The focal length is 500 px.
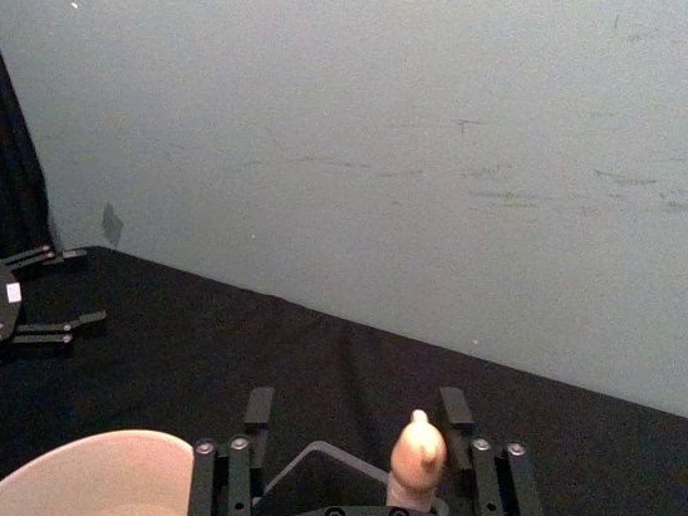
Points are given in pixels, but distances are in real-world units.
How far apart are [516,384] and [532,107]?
229mm

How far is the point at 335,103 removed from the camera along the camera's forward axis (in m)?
0.473

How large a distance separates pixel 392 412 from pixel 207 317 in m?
0.272

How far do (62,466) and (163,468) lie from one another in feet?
0.194

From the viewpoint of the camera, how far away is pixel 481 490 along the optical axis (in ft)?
0.405

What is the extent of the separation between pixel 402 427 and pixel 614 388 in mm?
185

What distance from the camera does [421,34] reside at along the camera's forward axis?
40.2cm

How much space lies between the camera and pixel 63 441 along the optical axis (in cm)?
39.7

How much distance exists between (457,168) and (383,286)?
0.154m

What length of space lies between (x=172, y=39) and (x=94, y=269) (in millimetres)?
372

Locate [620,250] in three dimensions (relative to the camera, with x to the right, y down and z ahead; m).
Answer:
(0.209, -0.006, 0.375)

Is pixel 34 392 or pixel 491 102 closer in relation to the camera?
pixel 491 102

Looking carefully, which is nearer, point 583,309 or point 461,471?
point 461,471

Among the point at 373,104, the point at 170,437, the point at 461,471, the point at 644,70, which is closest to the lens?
the point at 461,471

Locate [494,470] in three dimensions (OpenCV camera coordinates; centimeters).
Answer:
(3.9, 5.5, 13.0)

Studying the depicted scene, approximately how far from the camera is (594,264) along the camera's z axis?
0.390 m

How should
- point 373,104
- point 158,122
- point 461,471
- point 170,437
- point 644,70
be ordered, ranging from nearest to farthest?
point 461,471
point 170,437
point 644,70
point 373,104
point 158,122

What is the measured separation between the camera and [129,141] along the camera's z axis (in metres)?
0.690

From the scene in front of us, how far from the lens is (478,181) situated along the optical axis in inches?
16.53

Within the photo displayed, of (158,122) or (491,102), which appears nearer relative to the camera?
(491,102)

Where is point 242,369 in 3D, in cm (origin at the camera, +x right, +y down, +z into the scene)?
(-9.7, 10.7, 47.4)

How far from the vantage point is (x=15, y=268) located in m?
0.373

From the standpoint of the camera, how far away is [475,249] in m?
0.444
